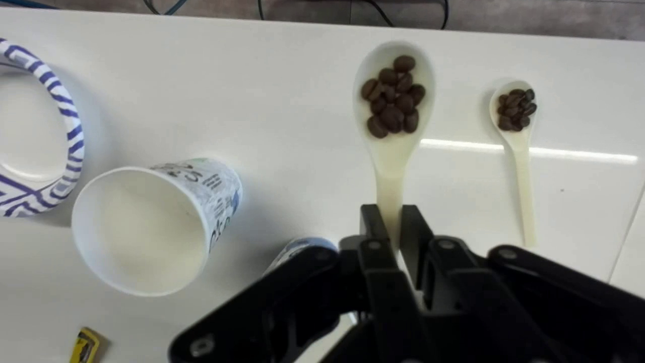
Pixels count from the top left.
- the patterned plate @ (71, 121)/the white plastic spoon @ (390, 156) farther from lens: The patterned plate
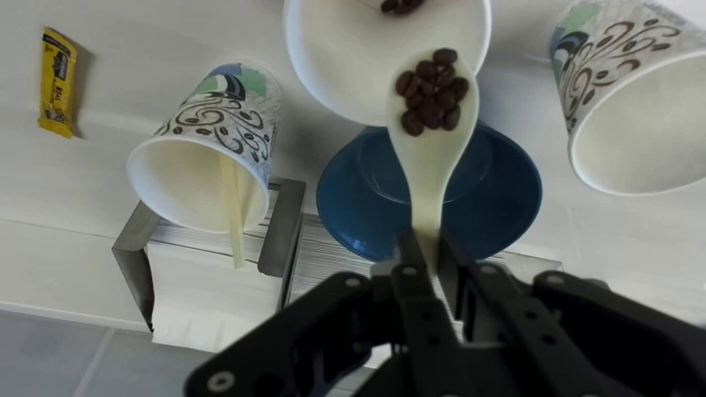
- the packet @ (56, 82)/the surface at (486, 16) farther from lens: The packet @ (56, 82)
